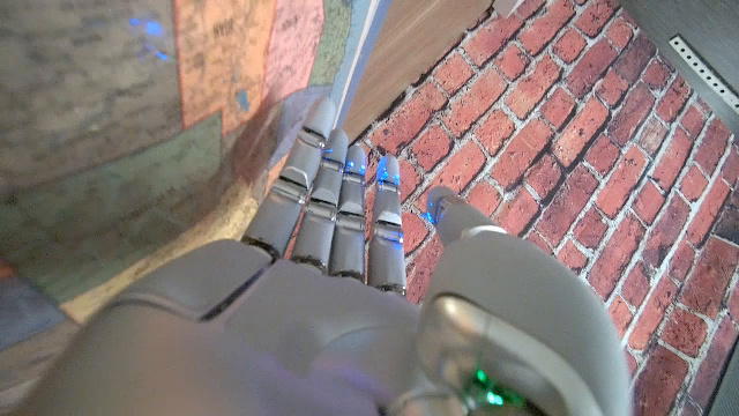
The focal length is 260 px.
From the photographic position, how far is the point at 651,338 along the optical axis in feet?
1.697

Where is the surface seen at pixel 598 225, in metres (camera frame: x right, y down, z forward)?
(0.461, 0.016, 0.527)

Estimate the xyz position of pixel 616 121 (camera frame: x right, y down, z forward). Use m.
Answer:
(0.546, -0.199, 0.579)

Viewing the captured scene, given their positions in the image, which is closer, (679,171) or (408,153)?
(408,153)

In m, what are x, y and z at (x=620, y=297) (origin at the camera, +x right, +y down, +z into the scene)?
(0.490, 0.148, 0.511)

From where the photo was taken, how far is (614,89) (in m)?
0.596

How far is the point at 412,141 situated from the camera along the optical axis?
0.498 metres

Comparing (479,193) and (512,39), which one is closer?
(479,193)

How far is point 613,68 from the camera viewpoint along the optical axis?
61.0cm

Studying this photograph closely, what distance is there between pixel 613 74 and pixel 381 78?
611 mm

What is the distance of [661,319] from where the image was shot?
0.523 meters

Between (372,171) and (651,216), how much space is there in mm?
611

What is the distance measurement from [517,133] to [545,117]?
0.082 metres

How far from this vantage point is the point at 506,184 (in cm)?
50.8

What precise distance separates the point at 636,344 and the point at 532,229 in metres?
0.300

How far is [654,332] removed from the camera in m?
0.519

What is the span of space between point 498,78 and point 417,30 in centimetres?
28.8

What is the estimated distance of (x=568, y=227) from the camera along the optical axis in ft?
1.691

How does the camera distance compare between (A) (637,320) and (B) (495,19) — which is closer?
(A) (637,320)

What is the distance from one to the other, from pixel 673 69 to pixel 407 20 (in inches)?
31.02

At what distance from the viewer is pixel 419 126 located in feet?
1.657
